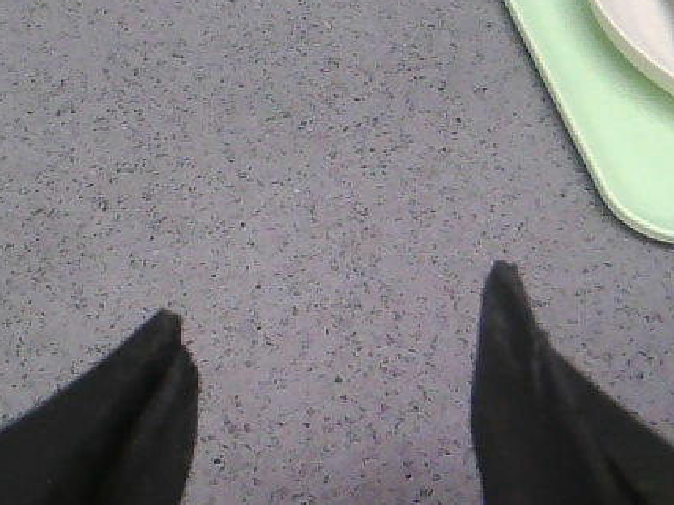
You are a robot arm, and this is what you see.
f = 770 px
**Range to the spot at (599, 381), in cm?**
31.6 centimeters

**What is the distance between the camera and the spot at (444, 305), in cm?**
33.4 centimeters

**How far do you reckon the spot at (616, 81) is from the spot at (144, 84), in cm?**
24.6 centimeters

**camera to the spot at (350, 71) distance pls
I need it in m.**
0.402 meters

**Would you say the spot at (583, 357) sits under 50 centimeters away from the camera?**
Yes

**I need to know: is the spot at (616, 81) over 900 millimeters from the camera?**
No

